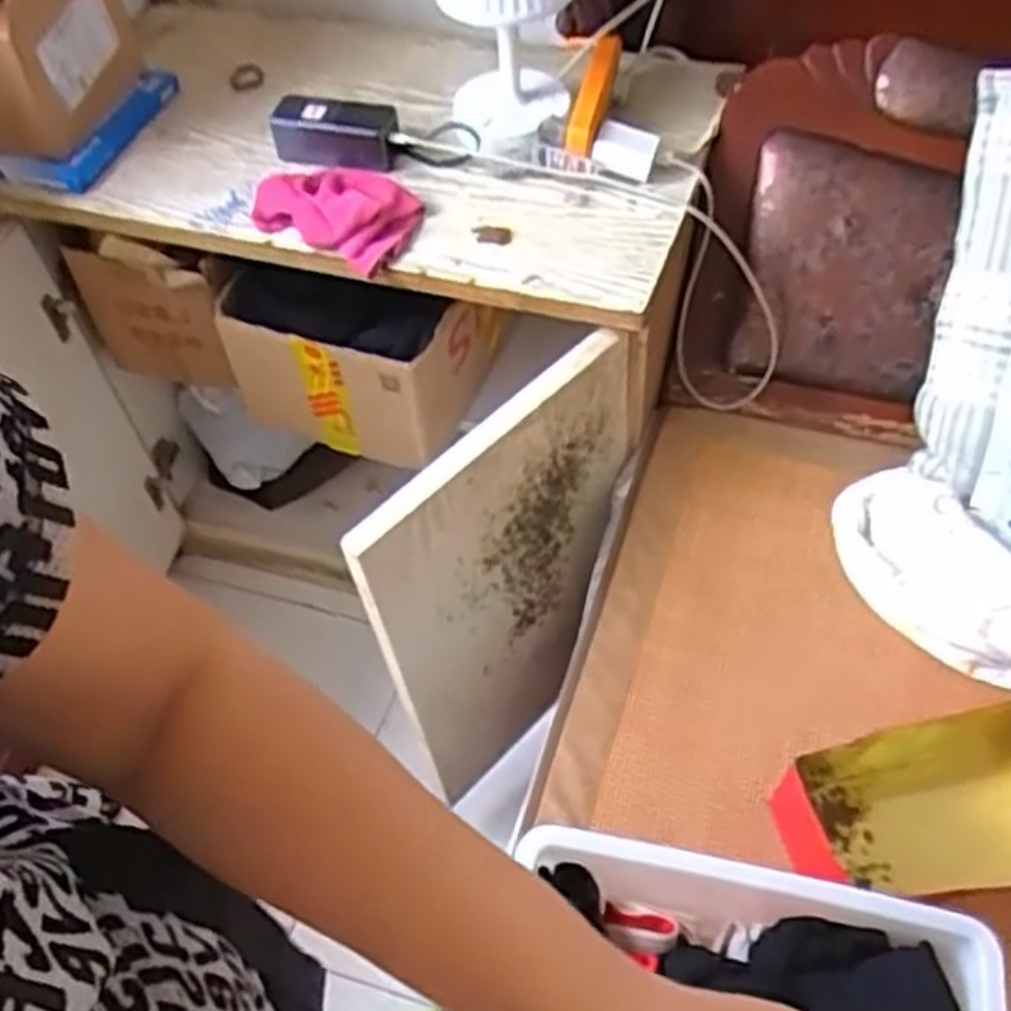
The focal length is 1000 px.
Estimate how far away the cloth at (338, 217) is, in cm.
101.1
